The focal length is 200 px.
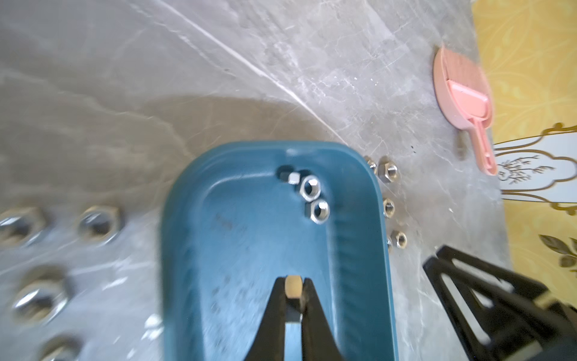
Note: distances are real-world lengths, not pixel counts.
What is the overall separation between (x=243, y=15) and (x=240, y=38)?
0.025 meters

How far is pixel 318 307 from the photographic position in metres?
0.075

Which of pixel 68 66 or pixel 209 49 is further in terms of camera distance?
pixel 209 49

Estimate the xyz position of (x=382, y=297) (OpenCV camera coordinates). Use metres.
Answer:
(0.081, 0.100, 0.174)

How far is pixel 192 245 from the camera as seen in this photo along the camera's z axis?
0.535 feet

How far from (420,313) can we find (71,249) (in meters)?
0.386

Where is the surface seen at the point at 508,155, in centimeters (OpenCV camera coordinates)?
(49.2, -4.2, 45.1)

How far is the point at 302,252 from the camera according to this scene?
0.208 m

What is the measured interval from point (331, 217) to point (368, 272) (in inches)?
2.39

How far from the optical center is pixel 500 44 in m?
0.440

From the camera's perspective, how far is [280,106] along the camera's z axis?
0.704ft

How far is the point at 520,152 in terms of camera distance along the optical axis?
0.433 metres

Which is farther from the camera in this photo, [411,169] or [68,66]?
[411,169]

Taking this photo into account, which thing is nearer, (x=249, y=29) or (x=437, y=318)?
(x=249, y=29)

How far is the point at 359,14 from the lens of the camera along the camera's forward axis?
0.278 meters

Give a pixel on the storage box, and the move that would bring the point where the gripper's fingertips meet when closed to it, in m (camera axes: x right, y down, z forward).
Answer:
(249,219), offset (-0.038, -0.012, 0.092)

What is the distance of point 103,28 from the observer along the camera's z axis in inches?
6.14

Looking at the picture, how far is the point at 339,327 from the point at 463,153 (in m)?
0.352
